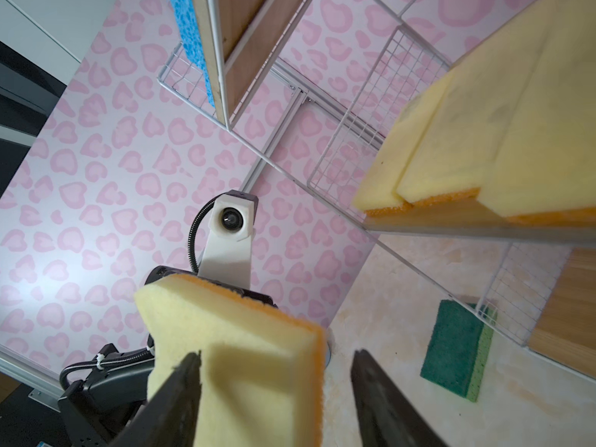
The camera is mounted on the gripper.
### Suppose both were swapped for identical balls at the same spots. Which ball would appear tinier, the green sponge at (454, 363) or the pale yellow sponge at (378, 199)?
the green sponge

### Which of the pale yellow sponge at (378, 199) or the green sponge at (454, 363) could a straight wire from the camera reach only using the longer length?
the green sponge

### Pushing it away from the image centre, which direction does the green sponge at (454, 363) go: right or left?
right

